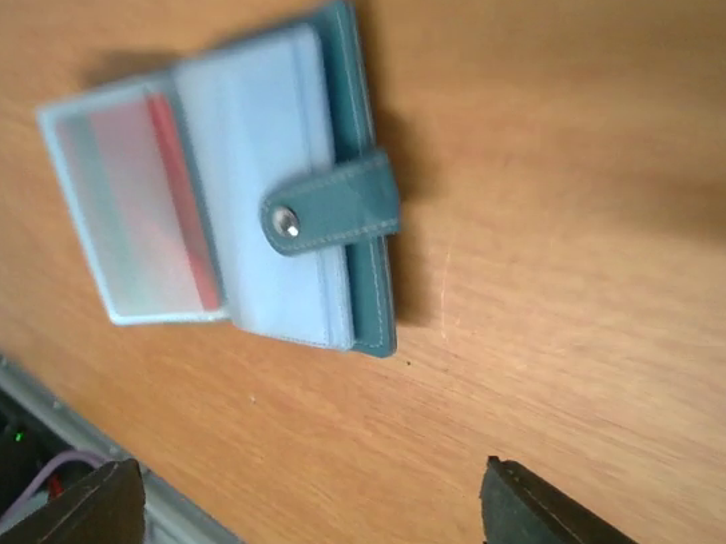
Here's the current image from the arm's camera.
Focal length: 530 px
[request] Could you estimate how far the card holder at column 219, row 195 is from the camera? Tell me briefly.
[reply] It's 0.184 m away.
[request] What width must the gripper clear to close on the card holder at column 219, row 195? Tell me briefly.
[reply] My estimate is 0.100 m.
